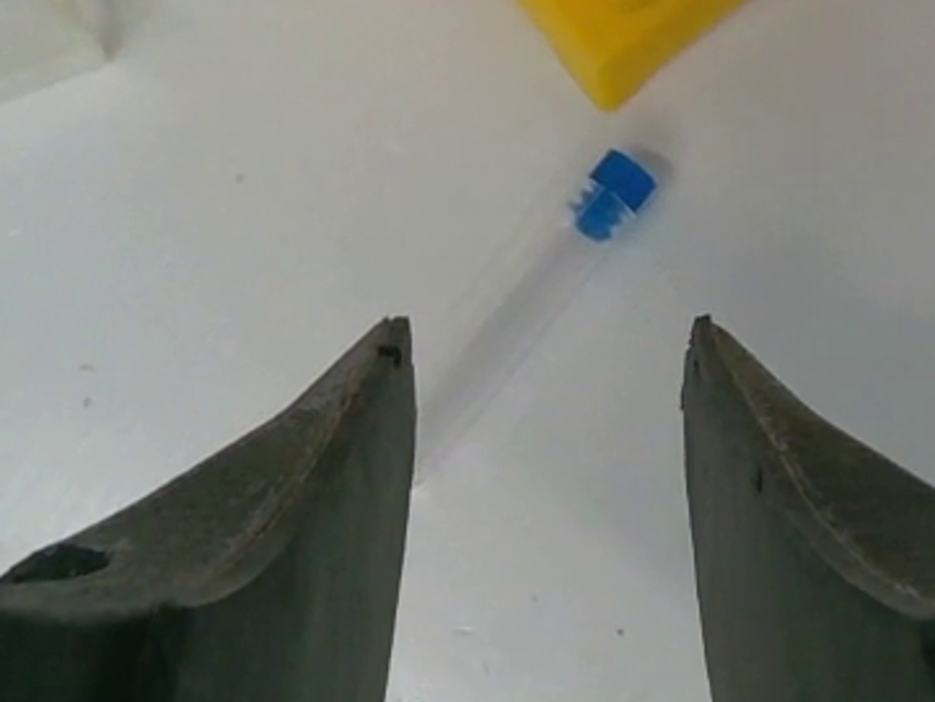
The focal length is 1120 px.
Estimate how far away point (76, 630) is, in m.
0.042
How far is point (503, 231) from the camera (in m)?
0.239
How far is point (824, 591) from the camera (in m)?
0.072
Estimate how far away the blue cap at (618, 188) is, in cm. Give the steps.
Actual size ≈ 2.0 cm
Opposite edges: (586, 237), (639, 158)
Apparent size = √((639 − 586)² + (237 − 158)²) = 95 px
Depth = focal length × actual size / apparent size = 1120 × 2.0 / 95 = 23.6 cm
